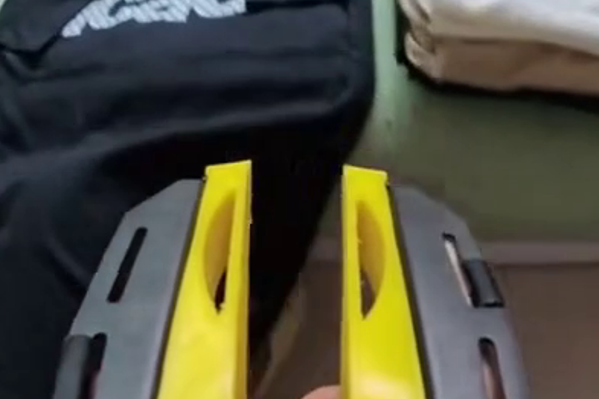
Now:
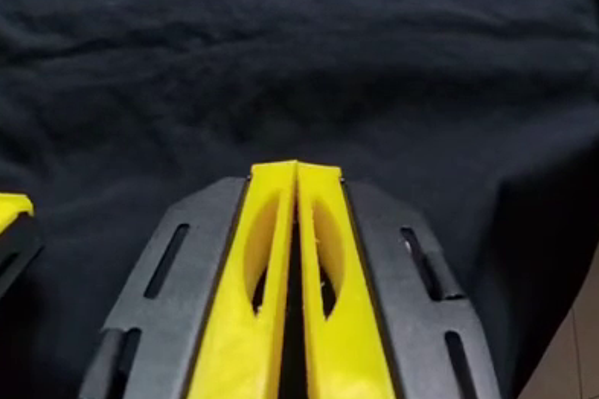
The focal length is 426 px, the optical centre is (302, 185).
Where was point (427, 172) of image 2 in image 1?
[182, 143]
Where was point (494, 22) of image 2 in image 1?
[267, 51]
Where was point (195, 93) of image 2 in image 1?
[91, 101]
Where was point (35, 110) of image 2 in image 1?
[23, 108]
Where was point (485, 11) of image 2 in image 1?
[264, 45]
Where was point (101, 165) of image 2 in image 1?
[43, 136]
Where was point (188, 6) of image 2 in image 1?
[102, 54]
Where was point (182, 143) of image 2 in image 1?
[78, 127]
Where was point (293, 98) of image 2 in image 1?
[133, 103]
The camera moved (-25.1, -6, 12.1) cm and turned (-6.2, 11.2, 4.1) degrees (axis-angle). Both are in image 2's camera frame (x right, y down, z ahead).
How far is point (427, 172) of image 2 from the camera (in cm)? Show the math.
In image 1: (182, 143)
Lens distortion: small
Without the rotation = (182, 143) rotated by (6.2, -11.2, -4.1) degrees = (78, 103)
Disparity in x = 78 - 427 = -349 px
Pixels from centre = 78 - 302 = -224 px
Depth = (focal length * move right - pixels from centre * move ahead) / disparity = (426 * (-25.1) - (-224) * 12.1) / (-349) = (-10692.6 - (-2710.4)) / (-349) = -7982.2 / (-349) = 22.9 cm
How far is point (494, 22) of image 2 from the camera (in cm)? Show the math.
In image 1: (267, 51)
Lens distortion: too large to triangulate
Depth by eye: about 25.7 cm
